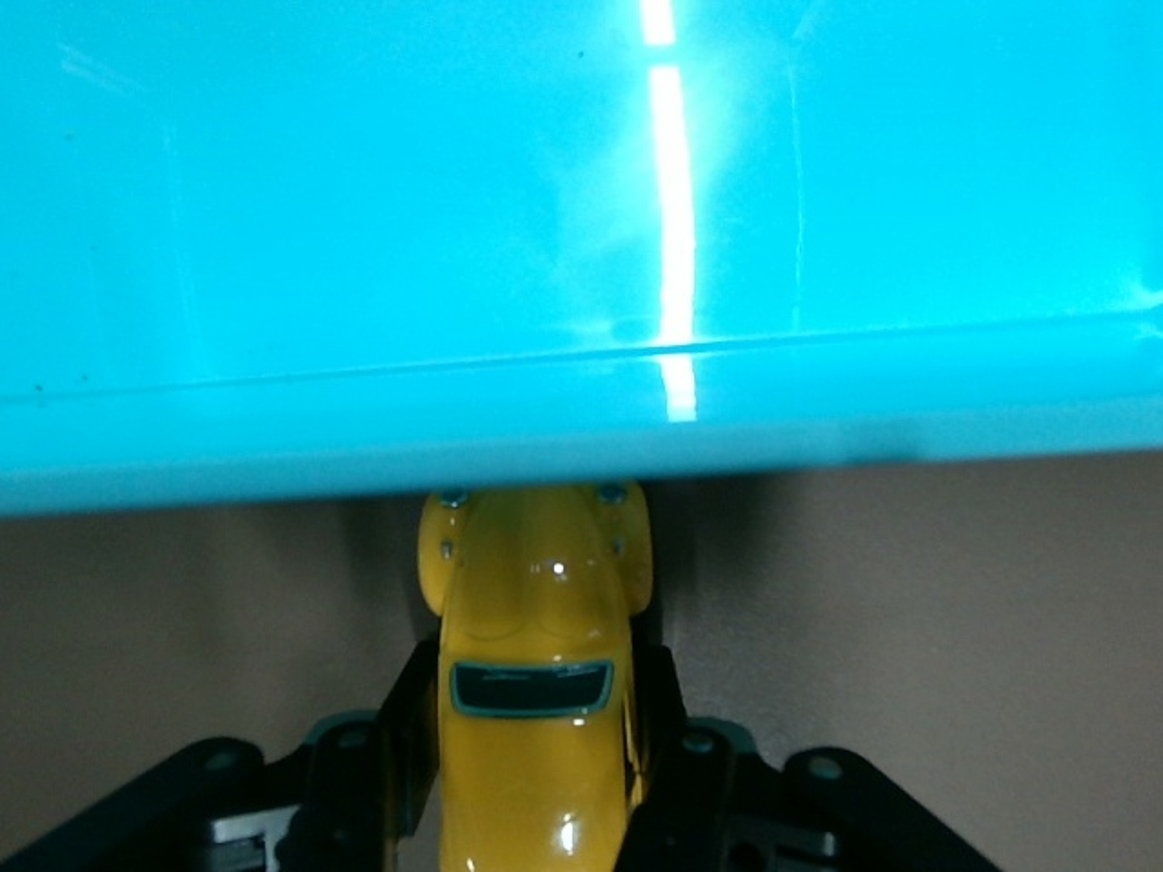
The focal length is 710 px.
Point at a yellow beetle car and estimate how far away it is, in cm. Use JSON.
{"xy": [535, 573], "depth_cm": 13.4}
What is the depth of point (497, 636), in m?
0.130
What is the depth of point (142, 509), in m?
0.165
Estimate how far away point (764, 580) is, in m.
0.162
